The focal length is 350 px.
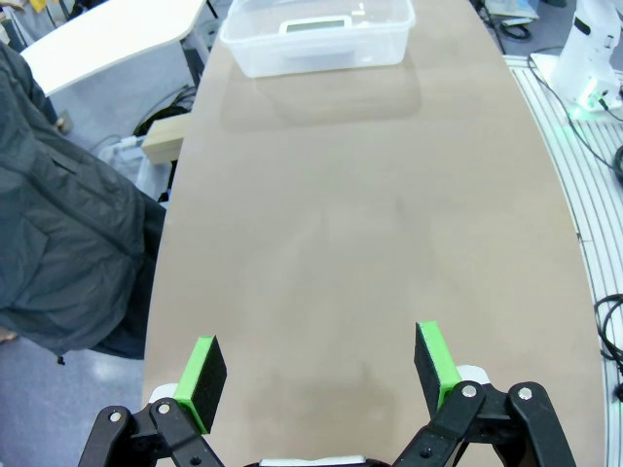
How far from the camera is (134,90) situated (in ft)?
6.976

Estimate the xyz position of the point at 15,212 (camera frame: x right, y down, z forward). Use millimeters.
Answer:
(-405, -36, 355)

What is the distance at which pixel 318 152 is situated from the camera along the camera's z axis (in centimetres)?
51.0

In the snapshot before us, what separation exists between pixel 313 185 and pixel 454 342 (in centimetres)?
27.7

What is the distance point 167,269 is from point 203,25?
1553 mm

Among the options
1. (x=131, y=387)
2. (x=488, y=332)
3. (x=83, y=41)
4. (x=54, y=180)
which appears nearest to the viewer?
(x=488, y=332)

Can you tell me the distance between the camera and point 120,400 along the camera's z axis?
1275 mm

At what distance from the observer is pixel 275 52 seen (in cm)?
53.2

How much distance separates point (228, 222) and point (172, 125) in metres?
1.325

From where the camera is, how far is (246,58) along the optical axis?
0.543m

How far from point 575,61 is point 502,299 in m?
0.614

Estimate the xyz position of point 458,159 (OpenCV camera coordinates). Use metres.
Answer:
(0.208, -0.116, 0.474)

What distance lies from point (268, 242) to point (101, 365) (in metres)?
1.400

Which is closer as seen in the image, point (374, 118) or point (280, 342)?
point (280, 342)

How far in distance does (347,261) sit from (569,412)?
350 millimetres

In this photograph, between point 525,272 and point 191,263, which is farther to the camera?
point 191,263

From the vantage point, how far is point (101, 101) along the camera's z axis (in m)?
2.167

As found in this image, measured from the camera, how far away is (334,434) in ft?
1.157

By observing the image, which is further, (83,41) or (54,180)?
(83,41)

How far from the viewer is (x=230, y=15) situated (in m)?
0.556

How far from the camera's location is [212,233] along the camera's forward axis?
0.479 m

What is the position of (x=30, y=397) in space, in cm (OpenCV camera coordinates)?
(-152.7, 85.4, 131.7)

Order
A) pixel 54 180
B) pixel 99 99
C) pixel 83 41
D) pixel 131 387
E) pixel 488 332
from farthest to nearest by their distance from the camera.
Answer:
1. pixel 99 99
2. pixel 131 387
3. pixel 83 41
4. pixel 54 180
5. pixel 488 332
